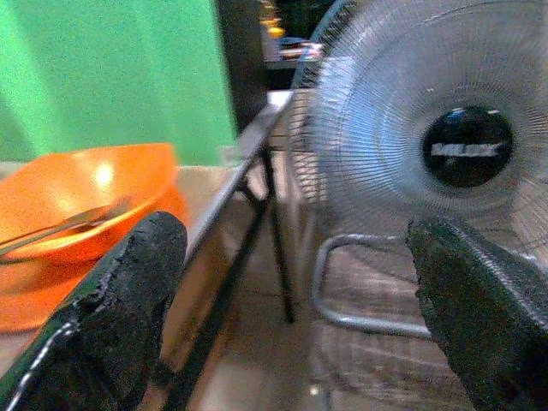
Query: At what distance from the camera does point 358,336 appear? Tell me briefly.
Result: Close to 20.6 inches.
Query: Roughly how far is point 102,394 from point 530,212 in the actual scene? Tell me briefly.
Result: Just about 18.3 inches.
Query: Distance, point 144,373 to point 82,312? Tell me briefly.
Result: Somewhere around 1.0 inches.
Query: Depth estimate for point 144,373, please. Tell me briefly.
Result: The camera is 2.9 inches from point 144,373.
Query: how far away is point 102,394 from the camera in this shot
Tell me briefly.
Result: Roughly 2.4 inches.
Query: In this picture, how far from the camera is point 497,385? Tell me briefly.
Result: Roughly 2.6 inches from the viewpoint.
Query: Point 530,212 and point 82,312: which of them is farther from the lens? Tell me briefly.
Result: It would be point 530,212.
